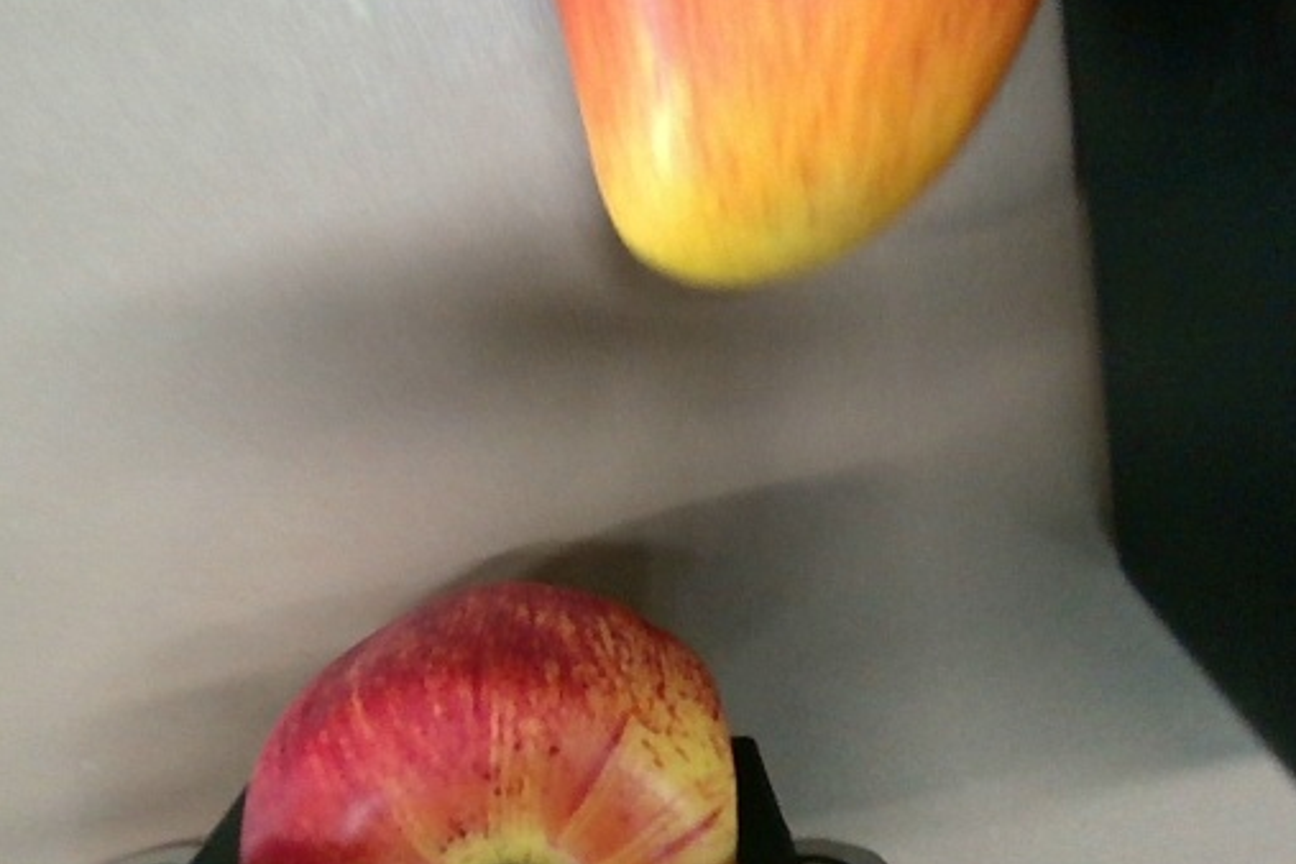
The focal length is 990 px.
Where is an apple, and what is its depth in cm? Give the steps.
Pixel: (486, 829)
Opposite edges: (246, 798), (734, 798)
Size in pixels = 734 − 246 = 488 px
Real size ≈ 6.4 cm
Distance from the camera = focal length × real size ÷ size in pixels = 990 × 6.4 ÷ 488 = 13.0 cm
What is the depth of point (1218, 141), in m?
0.115
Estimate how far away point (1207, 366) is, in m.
0.130
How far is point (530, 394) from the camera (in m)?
0.165
